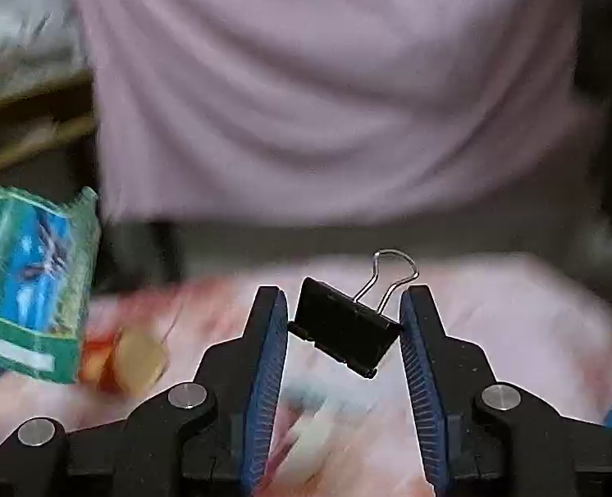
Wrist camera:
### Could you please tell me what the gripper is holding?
A black binder clip

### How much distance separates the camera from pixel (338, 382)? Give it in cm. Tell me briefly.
I'd say 31.5 cm.

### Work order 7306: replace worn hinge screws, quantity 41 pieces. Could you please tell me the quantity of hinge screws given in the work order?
The work order gives a quantity of 41 pieces.

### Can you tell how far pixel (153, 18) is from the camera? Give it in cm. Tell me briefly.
Looks like 111.6 cm.

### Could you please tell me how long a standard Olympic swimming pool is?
50 metres

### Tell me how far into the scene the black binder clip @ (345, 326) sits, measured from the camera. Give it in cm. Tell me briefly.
Looks like 11.8 cm.

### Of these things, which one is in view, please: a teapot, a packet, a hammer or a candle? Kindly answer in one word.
Packet

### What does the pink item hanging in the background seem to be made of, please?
It seems to be made of soft fabric.

